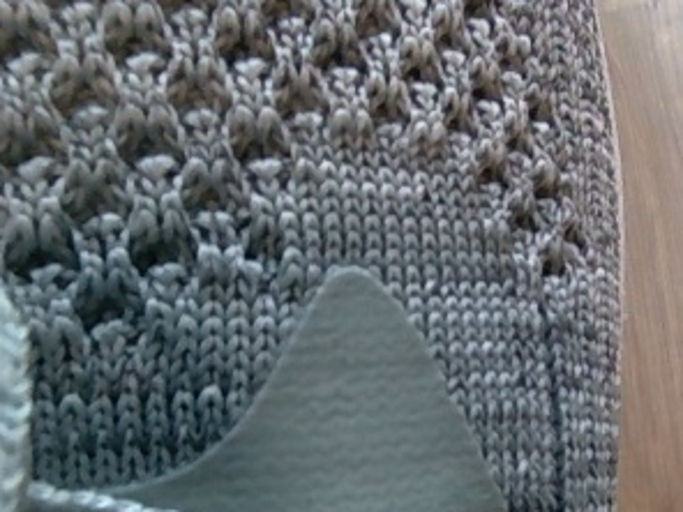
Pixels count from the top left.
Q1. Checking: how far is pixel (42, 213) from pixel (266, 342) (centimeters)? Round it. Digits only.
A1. 2

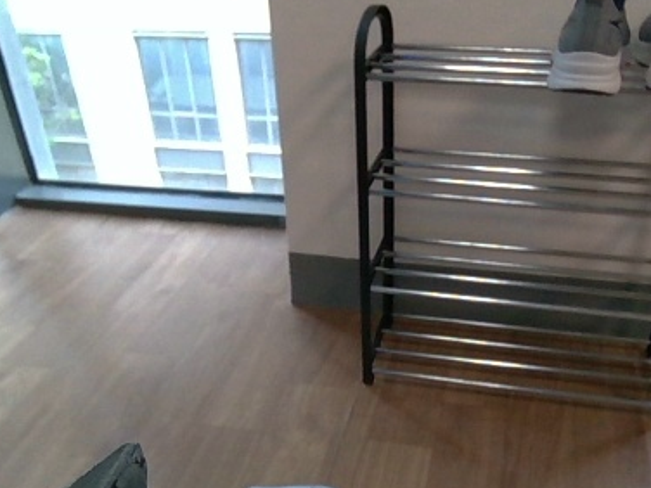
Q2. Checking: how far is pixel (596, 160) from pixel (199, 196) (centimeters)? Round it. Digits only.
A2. 106

